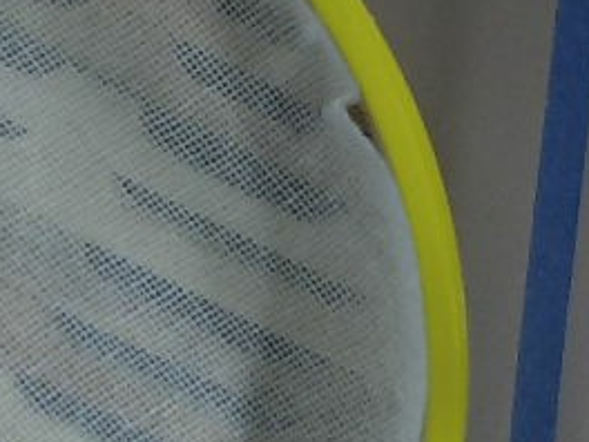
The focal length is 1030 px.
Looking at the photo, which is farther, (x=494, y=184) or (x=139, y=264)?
(x=494, y=184)

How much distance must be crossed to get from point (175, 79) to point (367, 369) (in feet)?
0.22

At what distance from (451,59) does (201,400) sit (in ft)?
0.29

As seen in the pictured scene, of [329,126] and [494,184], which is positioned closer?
[329,126]

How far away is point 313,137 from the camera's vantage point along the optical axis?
19.4 cm

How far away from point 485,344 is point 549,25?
2.78 inches

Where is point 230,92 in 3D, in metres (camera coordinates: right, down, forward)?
(-0.012, -0.024, 0.195)

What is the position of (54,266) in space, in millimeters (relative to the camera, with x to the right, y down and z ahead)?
(-46, 9, 199)

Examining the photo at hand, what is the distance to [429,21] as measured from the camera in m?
0.22

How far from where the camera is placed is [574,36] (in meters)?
0.22

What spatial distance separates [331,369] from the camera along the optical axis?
0.648 ft

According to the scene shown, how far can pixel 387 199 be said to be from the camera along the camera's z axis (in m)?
0.18

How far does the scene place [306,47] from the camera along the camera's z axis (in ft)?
0.62

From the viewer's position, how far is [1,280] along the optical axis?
0.652 ft

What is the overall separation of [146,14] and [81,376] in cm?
7.0

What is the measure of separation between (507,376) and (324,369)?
0.163ft

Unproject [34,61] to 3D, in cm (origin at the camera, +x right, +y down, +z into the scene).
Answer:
(-4.9, -3.0, 19.5)

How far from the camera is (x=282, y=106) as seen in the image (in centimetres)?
19.4

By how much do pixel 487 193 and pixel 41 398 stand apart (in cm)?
10.1

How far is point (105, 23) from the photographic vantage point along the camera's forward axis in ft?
0.64

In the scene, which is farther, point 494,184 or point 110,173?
point 494,184
